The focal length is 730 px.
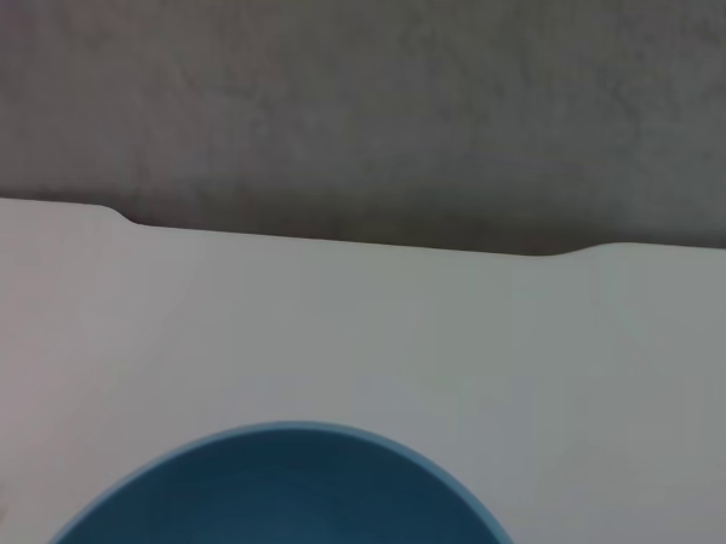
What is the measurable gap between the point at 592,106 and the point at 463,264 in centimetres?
13.2

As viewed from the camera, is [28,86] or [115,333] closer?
[115,333]

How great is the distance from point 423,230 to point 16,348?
29.6cm

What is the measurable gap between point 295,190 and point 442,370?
0.22 meters

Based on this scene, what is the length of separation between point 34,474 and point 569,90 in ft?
1.26

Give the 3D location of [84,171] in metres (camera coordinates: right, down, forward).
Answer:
(-0.240, -0.087, 0.639)

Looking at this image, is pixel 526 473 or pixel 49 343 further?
pixel 49 343

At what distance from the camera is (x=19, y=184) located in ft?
2.20

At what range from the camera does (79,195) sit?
659 millimetres

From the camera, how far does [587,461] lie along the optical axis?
0.36 metres

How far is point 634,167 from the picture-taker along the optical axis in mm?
489

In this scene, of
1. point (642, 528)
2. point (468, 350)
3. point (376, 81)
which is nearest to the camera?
point (642, 528)

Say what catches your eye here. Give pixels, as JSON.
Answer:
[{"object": "bowl", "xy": [281, 502]}]

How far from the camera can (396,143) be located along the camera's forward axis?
0.53 metres

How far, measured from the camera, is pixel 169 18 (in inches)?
20.62

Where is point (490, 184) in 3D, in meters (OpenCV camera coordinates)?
(0.091, -0.062, 0.526)

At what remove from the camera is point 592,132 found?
1.584 ft

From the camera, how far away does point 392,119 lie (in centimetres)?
51.8
